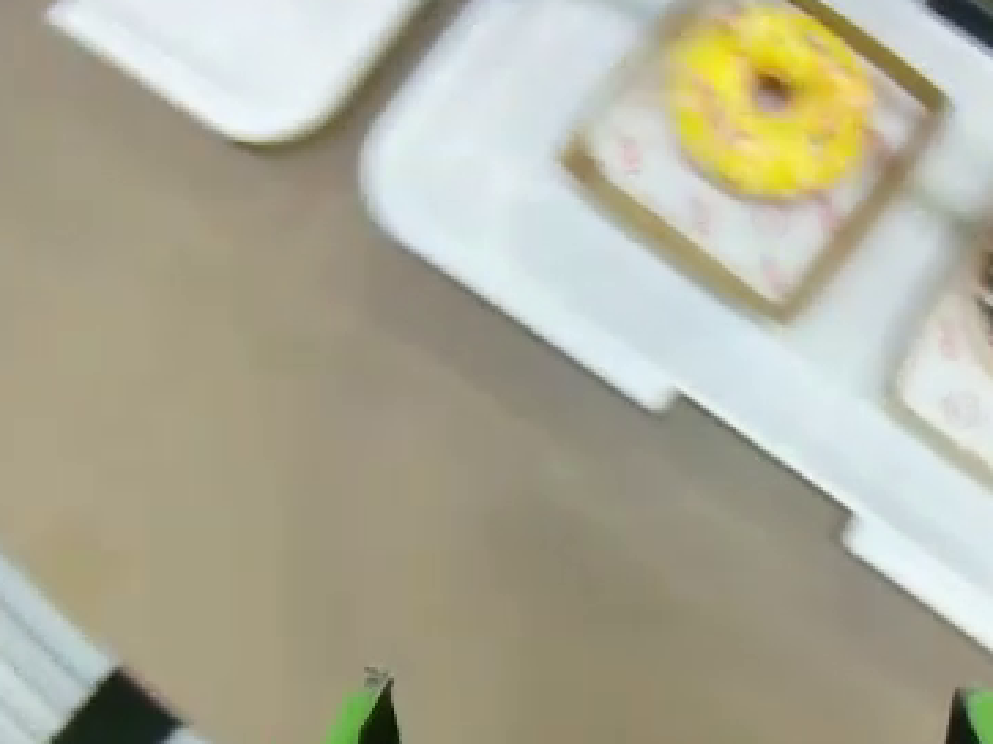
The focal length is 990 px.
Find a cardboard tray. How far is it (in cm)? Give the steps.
Position in the image: (671, 242)
Endpoints: (640, 50), (870, 223)
Apparent span = √((870 - 640)² + (223 - 50)²) = 288 px
Real span ≈ 13.5 cm
Distance from the camera = focal length · real span / apparent span = 990 · 13.5 / 288 = 46.4 cm
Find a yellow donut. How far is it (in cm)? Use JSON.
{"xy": [770, 91], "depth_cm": 43.4}
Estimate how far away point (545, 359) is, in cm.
45.7
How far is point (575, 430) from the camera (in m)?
0.456
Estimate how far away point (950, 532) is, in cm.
44.4
